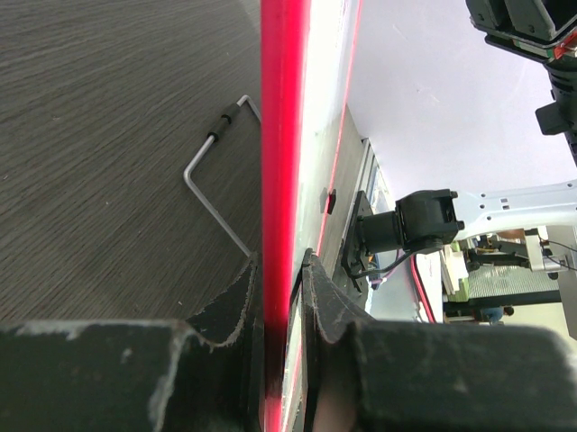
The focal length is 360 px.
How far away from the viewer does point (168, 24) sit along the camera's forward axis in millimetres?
282

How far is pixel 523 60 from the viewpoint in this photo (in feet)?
2.115

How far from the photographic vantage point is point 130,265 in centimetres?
20.6

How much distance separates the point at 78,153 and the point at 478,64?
2.345 ft

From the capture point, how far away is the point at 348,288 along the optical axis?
19.53 inches

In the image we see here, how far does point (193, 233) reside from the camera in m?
0.258

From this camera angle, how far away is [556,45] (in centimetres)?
18.2

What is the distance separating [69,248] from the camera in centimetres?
17.7

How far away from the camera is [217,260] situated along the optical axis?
275 mm

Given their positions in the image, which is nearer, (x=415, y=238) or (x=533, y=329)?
(x=533, y=329)

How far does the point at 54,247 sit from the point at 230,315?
133 millimetres

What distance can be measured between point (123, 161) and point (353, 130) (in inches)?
22.60

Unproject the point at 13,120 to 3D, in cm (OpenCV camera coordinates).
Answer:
(-13.2, -4.7, 16.7)

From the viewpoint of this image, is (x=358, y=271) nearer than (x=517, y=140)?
Yes

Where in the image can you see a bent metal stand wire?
(189, 170)

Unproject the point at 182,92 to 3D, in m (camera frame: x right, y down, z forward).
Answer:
(-0.085, -0.100, 0.281)

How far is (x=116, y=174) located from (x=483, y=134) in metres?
0.750

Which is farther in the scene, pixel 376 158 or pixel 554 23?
pixel 376 158
